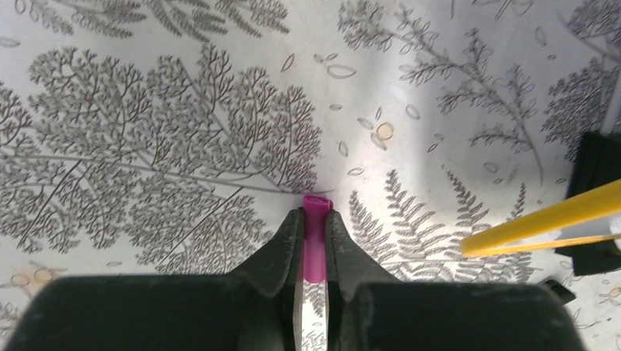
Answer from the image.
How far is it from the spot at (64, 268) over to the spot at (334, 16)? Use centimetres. 15.2 cm
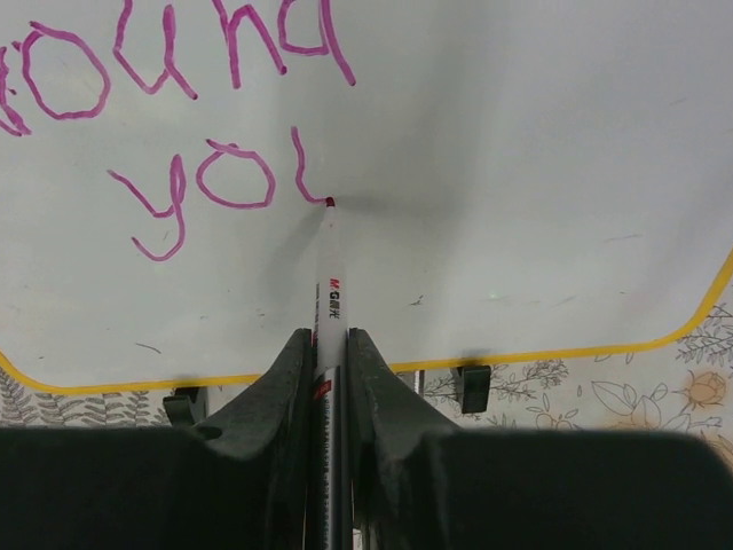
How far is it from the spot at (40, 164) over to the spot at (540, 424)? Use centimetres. 26.5 cm
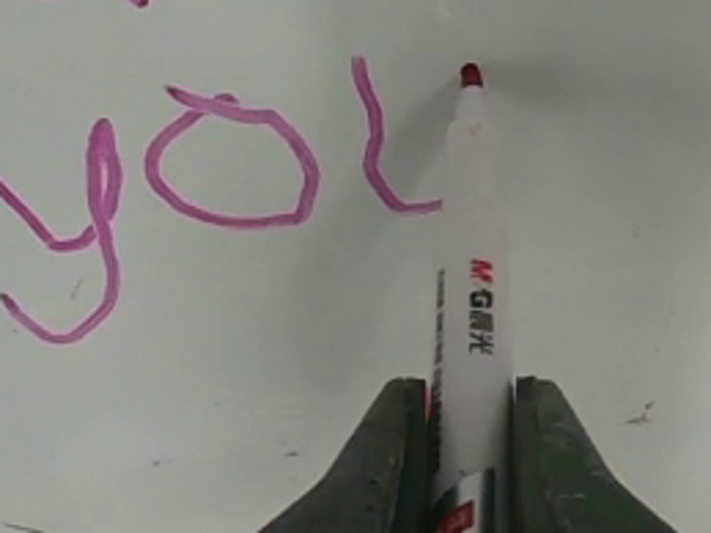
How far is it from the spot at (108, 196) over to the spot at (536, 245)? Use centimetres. 7.3 cm
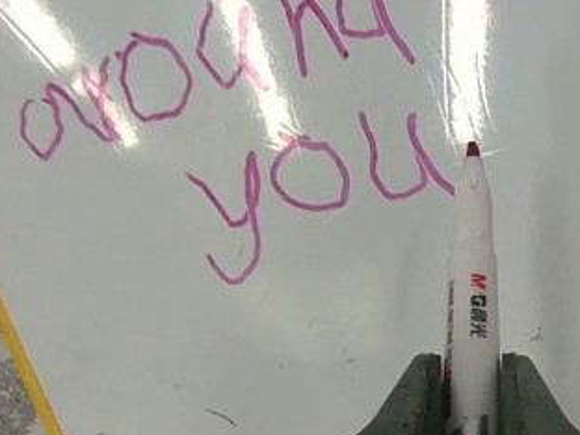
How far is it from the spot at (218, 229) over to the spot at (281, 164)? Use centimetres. 3.6 cm
